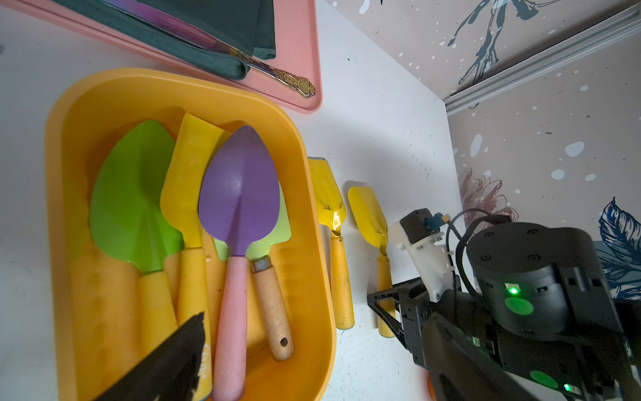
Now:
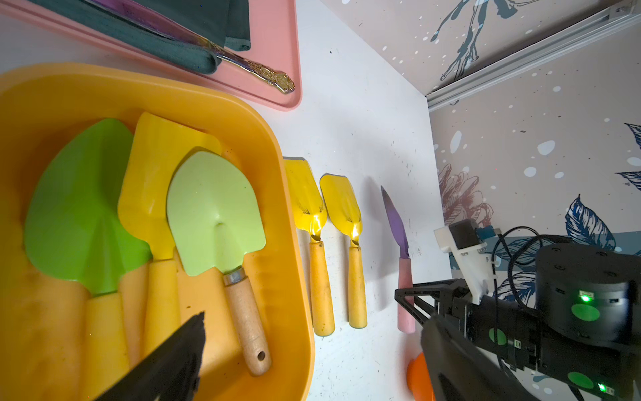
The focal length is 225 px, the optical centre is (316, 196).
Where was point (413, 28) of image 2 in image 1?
[430, 34]
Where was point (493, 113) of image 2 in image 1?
[515, 115]
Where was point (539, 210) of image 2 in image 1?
[568, 214]
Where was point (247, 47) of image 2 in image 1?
[273, 56]
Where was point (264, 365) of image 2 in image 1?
[287, 351]
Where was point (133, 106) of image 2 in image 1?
[173, 105]
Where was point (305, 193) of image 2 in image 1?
[326, 190]
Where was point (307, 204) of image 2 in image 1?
[327, 200]
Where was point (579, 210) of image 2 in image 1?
[614, 213]
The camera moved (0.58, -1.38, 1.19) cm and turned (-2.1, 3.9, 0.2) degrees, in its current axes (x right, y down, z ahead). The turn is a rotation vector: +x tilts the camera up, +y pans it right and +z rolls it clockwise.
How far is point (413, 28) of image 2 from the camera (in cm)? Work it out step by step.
In image 1: (430, 34)
Lens distortion: small, but non-square pixels can throw off triangulation
Estimated depth ≈ 51.8 cm
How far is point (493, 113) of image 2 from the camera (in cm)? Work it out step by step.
In image 1: (515, 115)
Lens distortion: small
Corrected for the turn = (515, 115) rotated by (2.1, -3.9, -0.2) degrees = (491, 110)
Parallax in y = 110 - 113 = -3 px, too small to triangulate
Estimated depth ≈ 63.1 cm
